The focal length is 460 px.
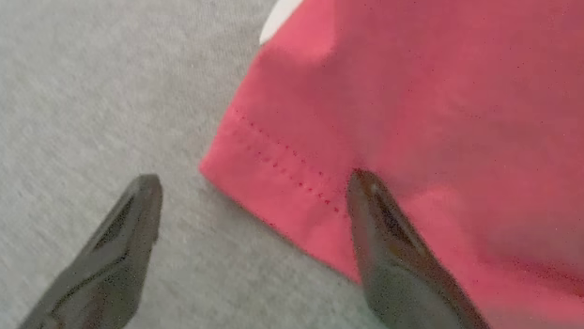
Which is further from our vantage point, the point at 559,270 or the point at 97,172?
the point at 97,172

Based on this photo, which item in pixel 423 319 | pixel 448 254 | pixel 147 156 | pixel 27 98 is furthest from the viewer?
pixel 27 98

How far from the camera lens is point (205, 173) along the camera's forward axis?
4.38 inches

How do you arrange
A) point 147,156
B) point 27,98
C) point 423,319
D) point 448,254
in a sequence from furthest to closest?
point 27,98 → point 147,156 → point 448,254 → point 423,319

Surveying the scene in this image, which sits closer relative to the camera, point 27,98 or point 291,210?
point 291,210

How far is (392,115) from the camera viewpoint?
9.9 centimetres

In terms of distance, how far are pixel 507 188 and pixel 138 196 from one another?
7.2 centimetres

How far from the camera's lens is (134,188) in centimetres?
9.7

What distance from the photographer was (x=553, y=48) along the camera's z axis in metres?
0.079

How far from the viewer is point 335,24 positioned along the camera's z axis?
9.5cm

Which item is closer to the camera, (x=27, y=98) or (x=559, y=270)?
(x=559, y=270)

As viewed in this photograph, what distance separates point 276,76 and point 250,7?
5.8 cm

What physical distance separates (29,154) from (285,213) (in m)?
0.085

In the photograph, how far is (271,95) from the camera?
105 millimetres

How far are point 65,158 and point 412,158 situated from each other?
0.097 meters

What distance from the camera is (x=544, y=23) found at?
79 millimetres

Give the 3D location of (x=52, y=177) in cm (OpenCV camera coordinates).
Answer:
(-6.9, 0.4, 12.7)

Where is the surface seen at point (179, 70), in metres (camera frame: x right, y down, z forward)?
(-0.035, -0.029, 0.139)

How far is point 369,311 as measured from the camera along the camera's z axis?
0.092m

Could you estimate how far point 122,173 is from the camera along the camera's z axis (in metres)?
0.122

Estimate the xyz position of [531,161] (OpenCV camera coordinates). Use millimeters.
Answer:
(42, -1, 86)

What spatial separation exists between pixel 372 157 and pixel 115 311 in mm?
61
